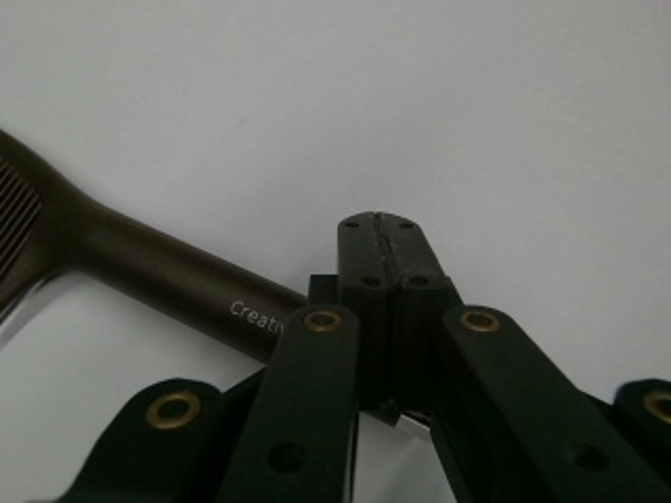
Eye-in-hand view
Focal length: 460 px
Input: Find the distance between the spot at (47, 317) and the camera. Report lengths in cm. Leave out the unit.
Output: 12.1
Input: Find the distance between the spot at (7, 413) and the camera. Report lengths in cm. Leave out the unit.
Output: 11.2
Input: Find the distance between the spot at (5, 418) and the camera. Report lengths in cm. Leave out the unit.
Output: 11.1
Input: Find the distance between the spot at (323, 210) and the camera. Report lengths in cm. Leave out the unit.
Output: 13.5
